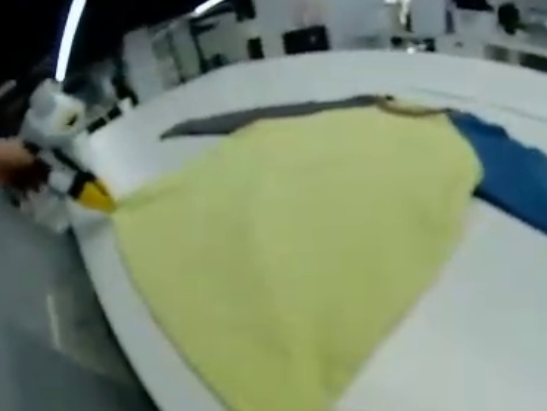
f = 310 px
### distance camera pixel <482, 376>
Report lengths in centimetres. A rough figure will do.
Roughly 11 cm

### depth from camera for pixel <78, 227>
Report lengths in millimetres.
Roughly 409 mm

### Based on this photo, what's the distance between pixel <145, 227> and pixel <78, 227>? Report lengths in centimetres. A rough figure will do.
Roughly 18 cm

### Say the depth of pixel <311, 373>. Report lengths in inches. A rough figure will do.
Roughly 5 in

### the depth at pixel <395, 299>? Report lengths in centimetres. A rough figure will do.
Roughly 16 cm

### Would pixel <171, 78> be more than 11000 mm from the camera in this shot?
No

